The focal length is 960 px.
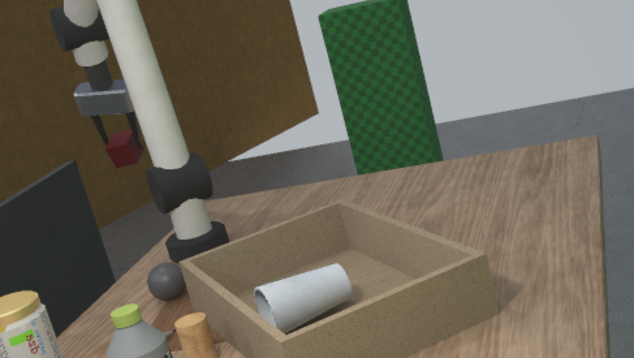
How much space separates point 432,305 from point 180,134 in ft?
2.102

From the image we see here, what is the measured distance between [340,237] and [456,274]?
371mm

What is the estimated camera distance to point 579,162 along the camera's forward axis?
1558 millimetres

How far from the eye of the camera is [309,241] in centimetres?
140.2

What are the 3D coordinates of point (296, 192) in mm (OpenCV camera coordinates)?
(-39, 25, 1815)

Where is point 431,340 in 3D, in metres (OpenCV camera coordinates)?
(0.128, 0.180, 1.070)

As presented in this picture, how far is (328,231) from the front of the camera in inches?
55.60

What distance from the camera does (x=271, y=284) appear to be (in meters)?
1.181

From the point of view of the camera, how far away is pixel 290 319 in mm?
1164

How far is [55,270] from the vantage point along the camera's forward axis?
185.3 centimetres

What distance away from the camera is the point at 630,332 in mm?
2807

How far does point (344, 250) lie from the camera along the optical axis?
142.7 centimetres

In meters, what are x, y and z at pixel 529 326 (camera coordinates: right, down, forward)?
(0.234, 0.162, 1.057)

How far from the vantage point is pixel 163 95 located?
60.70 inches
